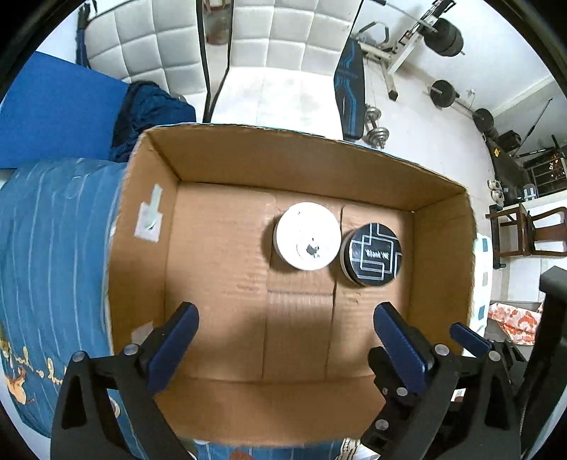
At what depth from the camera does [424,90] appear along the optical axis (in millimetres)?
1323

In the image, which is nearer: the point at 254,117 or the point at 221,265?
the point at 221,265

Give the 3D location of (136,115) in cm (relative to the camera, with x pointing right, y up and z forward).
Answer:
(-43.3, 36.4, 44.6)

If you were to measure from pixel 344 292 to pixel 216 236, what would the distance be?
0.17 metres

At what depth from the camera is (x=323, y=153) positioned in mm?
177

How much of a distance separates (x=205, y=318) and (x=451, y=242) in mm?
307

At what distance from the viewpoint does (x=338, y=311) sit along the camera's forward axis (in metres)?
0.26

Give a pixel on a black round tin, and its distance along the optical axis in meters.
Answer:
(372, 254), 0.238 meters

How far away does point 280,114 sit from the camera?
60.0cm

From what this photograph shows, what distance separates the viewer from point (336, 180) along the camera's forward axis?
0.23 m

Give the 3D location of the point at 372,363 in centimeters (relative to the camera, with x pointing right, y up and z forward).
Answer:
(5.5, -7.7, 11.2)

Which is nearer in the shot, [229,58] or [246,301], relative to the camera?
[246,301]

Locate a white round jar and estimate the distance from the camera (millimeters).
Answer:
(307,241), 229 millimeters

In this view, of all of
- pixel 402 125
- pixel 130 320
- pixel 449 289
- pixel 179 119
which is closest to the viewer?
pixel 130 320

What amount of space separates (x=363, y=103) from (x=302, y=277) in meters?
1.18

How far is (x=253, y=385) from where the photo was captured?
0.752ft

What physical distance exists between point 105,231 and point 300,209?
10.12 inches

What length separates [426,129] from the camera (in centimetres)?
124.9

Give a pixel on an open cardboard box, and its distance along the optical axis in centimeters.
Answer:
(149,248), 18.8 centimeters

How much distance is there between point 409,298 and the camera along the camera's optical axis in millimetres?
267

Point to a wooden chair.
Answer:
(525, 230)

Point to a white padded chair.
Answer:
[248,46]

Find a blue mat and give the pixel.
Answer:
[53, 113]
